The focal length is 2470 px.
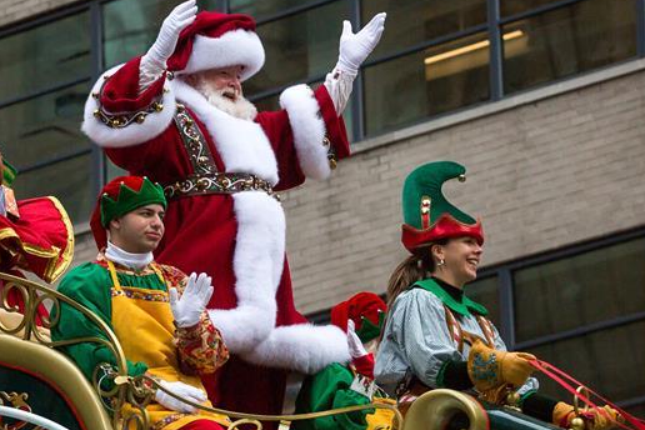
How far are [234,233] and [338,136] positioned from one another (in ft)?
3.27

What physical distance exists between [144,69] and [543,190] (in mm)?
8817

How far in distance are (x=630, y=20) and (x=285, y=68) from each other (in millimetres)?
3293

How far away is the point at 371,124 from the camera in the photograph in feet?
69.6

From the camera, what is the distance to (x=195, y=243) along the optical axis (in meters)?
11.5

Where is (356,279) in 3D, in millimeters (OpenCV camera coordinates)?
(287, 537, 20632)

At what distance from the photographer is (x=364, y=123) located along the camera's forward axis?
21.2 m

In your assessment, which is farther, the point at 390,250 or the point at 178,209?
the point at 390,250

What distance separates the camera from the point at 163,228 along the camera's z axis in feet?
36.1

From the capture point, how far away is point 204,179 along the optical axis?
11693 mm

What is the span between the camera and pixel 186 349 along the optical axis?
35.0ft

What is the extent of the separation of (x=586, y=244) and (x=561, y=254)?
0.23 m

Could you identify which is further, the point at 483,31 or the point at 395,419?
the point at 483,31

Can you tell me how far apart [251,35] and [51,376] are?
98.4 inches

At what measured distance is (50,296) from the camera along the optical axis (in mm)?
10546

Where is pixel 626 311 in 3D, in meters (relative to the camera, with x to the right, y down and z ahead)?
(2.36, 0.75, 19.24)

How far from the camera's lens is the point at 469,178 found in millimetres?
20192

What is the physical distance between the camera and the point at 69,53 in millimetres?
23163

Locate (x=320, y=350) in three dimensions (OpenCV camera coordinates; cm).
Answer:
(-1, 62, 1138)

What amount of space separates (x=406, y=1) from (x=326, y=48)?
0.86m

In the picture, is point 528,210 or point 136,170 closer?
point 136,170
